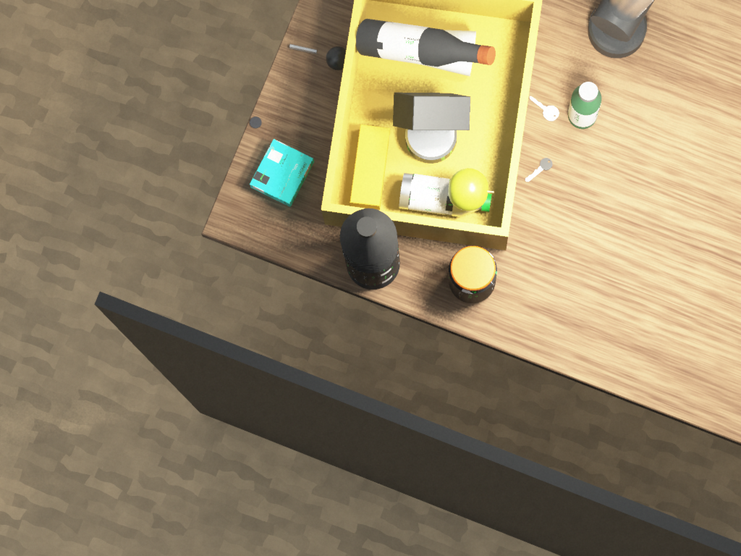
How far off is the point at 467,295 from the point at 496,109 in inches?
13.22

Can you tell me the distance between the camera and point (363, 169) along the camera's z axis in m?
3.63

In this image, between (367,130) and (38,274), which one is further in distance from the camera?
(38,274)

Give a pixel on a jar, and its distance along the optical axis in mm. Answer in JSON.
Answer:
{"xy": [472, 274], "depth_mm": 3509}

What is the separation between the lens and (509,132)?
3667 mm

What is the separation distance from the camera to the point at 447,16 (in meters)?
3.71

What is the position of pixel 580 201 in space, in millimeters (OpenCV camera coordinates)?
(345, -125, 3647)

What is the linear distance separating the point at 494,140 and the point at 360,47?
0.906ft

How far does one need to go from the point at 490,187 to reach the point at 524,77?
0.20m

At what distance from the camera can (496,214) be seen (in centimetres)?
364.4

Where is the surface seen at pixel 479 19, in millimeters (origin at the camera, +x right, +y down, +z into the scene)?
(181, -431, 3702)

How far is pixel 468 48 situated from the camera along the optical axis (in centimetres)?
349.9

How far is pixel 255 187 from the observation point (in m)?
3.65

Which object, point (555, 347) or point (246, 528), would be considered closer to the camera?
point (555, 347)

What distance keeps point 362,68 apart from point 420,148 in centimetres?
17.8

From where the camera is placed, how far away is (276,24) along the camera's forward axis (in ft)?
15.08

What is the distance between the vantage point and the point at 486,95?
3679mm

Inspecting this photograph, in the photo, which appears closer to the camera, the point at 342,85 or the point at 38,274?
the point at 342,85
